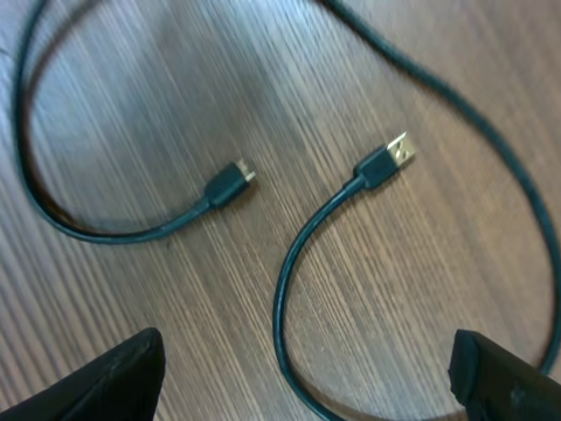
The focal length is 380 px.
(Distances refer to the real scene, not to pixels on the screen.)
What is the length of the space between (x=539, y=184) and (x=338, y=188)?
102 millimetres

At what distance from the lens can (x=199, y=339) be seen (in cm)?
20.4

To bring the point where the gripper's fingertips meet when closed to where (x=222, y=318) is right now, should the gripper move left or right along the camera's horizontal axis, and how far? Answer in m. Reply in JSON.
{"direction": "left", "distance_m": 0.038}

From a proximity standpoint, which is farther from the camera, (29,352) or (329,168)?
(29,352)

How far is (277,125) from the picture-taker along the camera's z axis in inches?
7.73

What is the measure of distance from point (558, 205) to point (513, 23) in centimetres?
9.5

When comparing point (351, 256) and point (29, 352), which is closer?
point (351, 256)

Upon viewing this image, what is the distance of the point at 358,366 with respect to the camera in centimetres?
19.4

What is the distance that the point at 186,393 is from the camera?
0.20 meters

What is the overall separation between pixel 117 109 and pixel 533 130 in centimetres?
21.5

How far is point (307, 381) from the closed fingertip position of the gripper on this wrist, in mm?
116

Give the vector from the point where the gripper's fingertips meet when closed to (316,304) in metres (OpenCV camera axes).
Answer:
(0.011, 0.014, 0.101)

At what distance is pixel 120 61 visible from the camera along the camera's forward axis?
20.6 centimetres

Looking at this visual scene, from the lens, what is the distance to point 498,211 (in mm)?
183

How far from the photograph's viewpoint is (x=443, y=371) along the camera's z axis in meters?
0.19

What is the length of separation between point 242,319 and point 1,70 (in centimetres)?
18.5

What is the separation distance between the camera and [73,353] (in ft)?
0.70

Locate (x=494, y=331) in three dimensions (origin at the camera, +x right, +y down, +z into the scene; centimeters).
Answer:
(11.0, 6.2, 18.4)

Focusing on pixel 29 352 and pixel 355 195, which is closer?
pixel 355 195

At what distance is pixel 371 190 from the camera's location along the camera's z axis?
188 mm

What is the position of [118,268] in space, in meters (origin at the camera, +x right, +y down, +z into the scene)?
(-0.085, 0.031, 0.209)

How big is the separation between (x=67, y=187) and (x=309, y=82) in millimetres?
140

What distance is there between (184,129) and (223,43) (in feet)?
0.16

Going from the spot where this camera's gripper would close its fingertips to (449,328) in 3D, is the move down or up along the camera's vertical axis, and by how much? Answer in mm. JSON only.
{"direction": "down", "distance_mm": 26}

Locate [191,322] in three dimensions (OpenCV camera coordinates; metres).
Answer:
(-0.046, 0.059, 0.204)
